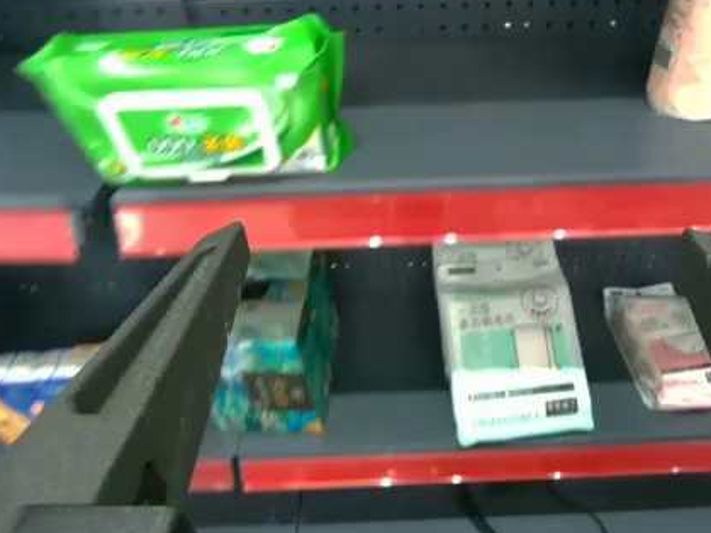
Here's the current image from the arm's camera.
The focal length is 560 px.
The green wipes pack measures 11.6 cm across.
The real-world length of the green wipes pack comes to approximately 21.1 cm.
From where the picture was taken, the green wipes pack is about 40.0 cm away.
